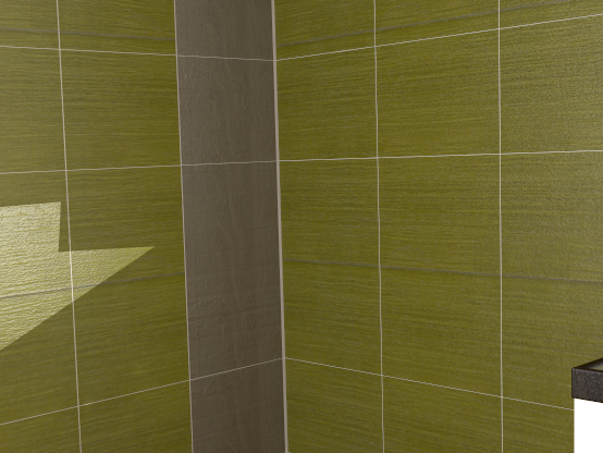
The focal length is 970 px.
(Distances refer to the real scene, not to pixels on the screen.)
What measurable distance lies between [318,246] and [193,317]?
60 centimetres

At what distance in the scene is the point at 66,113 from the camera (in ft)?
10.8

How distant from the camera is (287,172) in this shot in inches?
159

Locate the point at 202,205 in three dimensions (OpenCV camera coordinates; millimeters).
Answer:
(-386, -83, 3766)

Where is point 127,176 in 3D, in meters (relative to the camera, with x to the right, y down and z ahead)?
(-0.63, -0.18, 3.50)

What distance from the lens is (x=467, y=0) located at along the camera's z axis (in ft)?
11.1

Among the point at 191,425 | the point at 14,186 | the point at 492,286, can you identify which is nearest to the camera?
the point at 14,186

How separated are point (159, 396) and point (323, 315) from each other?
76 cm

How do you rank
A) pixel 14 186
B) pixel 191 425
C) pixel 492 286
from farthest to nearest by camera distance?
pixel 191 425 > pixel 492 286 > pixel 14 186

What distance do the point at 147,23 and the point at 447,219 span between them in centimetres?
131

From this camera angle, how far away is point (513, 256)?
335cm

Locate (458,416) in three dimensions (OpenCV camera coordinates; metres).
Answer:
(0.56, 0.69, 3.54)

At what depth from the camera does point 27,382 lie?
3.21 metres

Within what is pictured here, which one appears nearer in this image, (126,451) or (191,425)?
(126,451)

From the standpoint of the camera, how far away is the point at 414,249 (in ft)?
11.9

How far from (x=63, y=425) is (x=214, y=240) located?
953 millimetres

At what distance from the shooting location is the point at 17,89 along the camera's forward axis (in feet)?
10.3

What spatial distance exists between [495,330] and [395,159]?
2.39ft

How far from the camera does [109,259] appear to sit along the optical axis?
3447 millimetres

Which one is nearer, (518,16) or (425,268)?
(518,16)

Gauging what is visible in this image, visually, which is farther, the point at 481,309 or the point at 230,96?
the point at 230,96

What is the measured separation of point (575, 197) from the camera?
318cm

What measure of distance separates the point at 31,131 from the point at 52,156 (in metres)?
0.12
